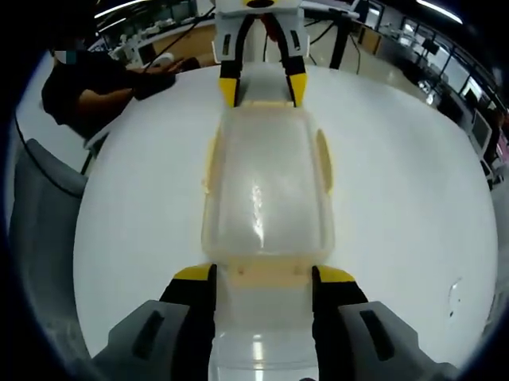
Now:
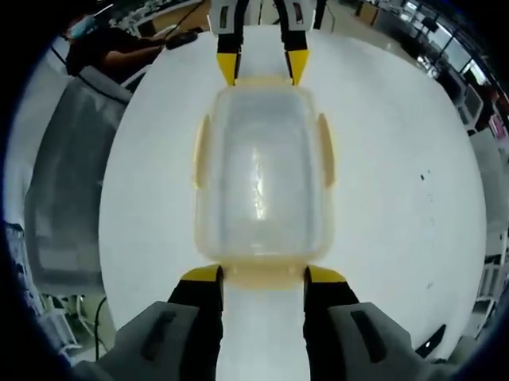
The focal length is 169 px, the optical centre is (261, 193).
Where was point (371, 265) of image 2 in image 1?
out of view
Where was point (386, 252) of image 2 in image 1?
out of view
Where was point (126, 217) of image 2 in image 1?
out of view
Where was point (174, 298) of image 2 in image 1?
on the gripper
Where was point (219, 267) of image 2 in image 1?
on the gripper
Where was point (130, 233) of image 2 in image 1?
out of view
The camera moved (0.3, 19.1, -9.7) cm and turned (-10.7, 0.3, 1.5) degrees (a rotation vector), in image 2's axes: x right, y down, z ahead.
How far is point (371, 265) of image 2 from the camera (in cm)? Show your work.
Same point in image 1: out of view, so can't triangulate
Depth ≈ 17.5 cm
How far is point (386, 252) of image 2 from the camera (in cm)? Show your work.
Same point in image 1: out of view, so can't triangulate
Depth ≈ 17.7 cm
